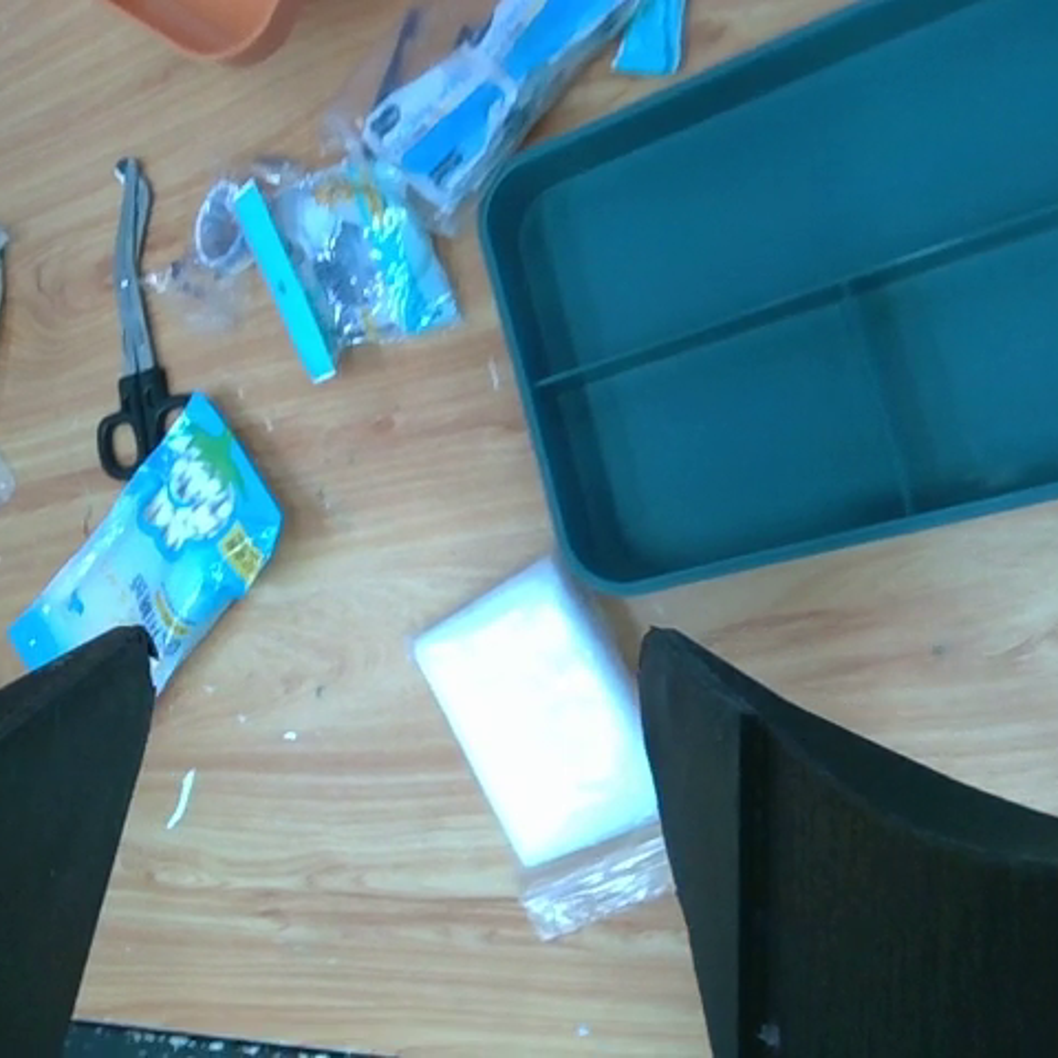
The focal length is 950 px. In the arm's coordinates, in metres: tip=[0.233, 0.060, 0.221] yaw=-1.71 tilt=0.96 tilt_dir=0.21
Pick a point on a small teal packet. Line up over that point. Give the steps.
Small teal packet: at (175, 552)
Where the gripper would land: (660, 590)
Gap right in the image ≈ -0.210 m
Gap up in the image ≈ 0.011 m
Image right, in the arm's axes = (cos(yaw), sin(yaw)) = (cos(-1.71), sin(-1.71)) = (-0.139, -0.990)
Image up, in the arm's axes = (-sin(yaw), cos(yaw)) = (0.990, -0.139)
Move = gap right × image right + gap up × image up = -0.210 × (-0.139, -0.990) + 0.011 × (0.990, -0.139) = (0.040, 0.206) m
New position = tip + move = (0.233, 0.060) + (0.040, 0.206) = (0.273, 0.266) m
Length of the move = √(0.040² + 0.206²) = 0.210 m
Lined up before moving (within 0.02 m)? 0.210 ≥ 0.02, so no
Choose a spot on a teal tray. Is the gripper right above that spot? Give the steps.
Teal tray: at (915, 281)
Where the gripper would land: (660, 590)
Gap right in the image ≈ 0.076 m
Gap up in the image ≈ 0.099 m
Image right, in the arm's axes = (cos(yaw), sin(yaw)) = (cos(-1.71), sin(-1.71)) = (-0.139, -0.990)
Image up, in the arm's axes = (-sin(yaw), cos(yaw)) = (0.990, -0.139)
Move = gap right × image right + gap up × image up = 0.076 × (-0.139, -0.990) + 0.099 × (0.990, -0.139) = (0.087, -0.089) m
New position = tip + move = (0.233, 0.060) + (0.087, -0.089) = (0.320, -0.029) m
Length of the move = √(0.087² + (-0.089)²) = 0.124 m
Lined up (within 0.02 m)? 0.124 ≥ 0.02, so no
